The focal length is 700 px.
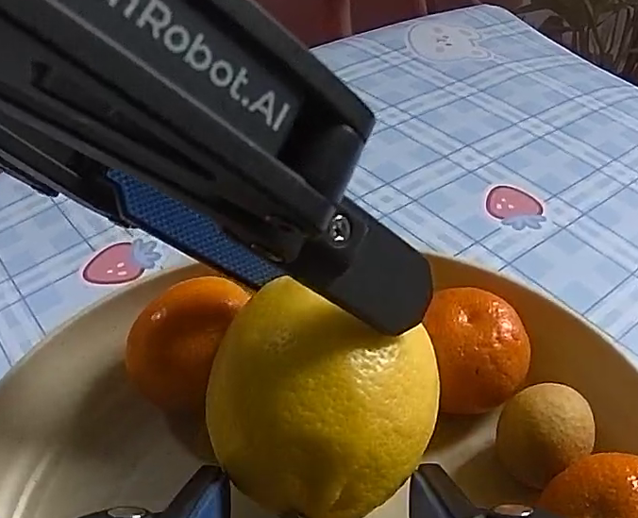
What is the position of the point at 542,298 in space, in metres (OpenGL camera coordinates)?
(0.065, -0.011, -0.200)

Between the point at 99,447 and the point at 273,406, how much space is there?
82mm

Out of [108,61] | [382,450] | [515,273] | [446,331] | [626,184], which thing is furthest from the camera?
[626,184]

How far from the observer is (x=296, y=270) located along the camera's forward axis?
127 millimetres

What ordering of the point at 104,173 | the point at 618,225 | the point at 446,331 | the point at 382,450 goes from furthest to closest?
the point at 618,225, the point at 446,331, the point at 104,173, the point at 382,450

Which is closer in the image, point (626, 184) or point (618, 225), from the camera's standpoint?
point (618, 225)

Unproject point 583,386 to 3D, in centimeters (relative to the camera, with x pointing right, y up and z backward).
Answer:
(7.3, -3.4, -18.4)

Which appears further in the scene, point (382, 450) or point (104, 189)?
point (104, 189)

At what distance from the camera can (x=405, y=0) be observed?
0.76 metres

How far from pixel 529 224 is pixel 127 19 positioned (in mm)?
229

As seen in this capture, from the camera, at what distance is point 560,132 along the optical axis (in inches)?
12.98

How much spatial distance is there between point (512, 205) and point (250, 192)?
216 mm

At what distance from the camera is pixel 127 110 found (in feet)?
0.25

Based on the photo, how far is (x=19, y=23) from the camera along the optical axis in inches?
2.44

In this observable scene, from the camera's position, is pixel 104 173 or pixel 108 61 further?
pixel 104 173

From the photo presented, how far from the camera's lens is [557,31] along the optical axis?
2.676ft

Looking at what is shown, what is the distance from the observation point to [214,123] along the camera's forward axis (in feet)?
0.26

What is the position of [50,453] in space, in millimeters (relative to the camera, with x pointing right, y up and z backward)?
(-75, -53, -181)

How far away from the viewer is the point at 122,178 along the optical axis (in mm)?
156

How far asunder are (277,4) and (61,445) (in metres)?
0.64

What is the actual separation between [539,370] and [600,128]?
0.616 feet

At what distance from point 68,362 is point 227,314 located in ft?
0.17

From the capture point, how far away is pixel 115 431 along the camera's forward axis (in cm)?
19.3
